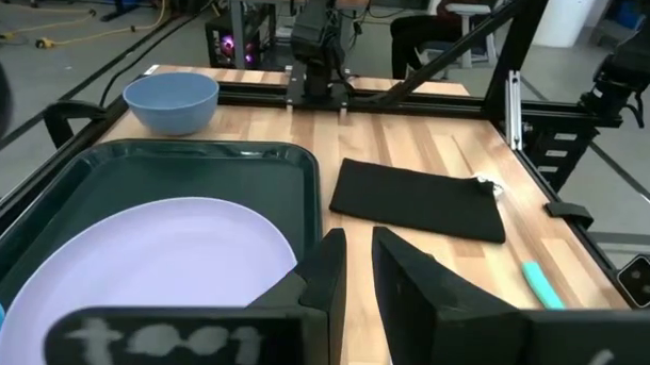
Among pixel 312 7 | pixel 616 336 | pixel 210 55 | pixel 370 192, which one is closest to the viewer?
pixel 616 336

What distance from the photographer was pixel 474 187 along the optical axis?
0.519m

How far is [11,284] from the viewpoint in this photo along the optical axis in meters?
0.354

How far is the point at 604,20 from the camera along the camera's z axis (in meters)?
3.954

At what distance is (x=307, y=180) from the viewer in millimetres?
510

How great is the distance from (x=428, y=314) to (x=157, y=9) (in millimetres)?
5282

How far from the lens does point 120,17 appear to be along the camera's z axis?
403.8 centimetres

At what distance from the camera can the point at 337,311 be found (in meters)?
0.069

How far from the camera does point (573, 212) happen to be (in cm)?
48.8

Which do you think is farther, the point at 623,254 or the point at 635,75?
the point at 623,254

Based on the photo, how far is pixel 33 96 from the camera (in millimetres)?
2510

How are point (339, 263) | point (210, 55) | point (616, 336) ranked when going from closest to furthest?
point (616, 336)
point (339, 263)
point (210, 55)

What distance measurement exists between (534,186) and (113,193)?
63.0 centimetres

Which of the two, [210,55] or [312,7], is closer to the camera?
[312,7]

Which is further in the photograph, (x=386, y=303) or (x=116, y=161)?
(x=116, y=161)

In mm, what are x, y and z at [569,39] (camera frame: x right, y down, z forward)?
(2916, -1702, 4031)

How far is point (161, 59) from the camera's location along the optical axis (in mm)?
3079

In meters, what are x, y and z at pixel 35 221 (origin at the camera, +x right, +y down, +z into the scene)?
(-0.341, 0.046, 0.408)

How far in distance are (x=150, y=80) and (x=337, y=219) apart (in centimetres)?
43.5

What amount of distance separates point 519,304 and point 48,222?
0.558 meters

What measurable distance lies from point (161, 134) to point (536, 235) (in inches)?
23.60

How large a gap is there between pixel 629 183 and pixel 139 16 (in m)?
5.016

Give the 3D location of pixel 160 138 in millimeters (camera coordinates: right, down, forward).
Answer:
(-278, -74, 586)
